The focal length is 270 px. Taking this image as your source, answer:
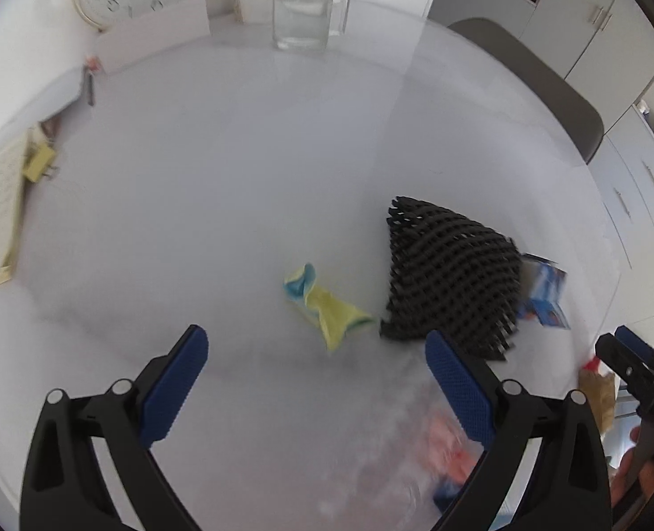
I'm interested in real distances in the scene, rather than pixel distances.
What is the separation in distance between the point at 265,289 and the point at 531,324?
257 mm

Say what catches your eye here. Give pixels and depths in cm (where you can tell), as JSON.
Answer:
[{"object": "black foam net", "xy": [449, 279]}, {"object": "blue printed carton", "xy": [543, 297], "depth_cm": 18.4}, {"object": "white card", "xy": [156, 29]}, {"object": "glass jug", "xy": [307, 8]}, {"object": "white round table", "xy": [231, 189], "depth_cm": 21.9}]

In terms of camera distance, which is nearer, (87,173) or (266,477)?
(266,477)

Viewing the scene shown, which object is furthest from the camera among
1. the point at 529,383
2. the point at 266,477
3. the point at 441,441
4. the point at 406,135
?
the point at 406,135

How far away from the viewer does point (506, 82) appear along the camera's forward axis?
1.237ft

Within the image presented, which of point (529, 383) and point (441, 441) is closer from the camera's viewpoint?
point (441, 441)

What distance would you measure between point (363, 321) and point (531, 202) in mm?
270

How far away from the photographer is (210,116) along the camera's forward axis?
9.60 inches

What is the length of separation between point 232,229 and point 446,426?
235mm

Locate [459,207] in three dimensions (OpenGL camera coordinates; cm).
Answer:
(13.0, 5.6, -24.5)

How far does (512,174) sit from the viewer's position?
0.911ft

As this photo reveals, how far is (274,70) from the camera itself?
0.920 feet

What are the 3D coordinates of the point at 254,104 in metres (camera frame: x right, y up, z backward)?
(-0.077, 0.175, -0.255)

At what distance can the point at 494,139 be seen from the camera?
29.4cm

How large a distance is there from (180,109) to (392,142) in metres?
0.240

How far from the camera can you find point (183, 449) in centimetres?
15.0

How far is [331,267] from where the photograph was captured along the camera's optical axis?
0.209 meters

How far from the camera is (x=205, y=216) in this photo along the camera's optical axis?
0.208 meters
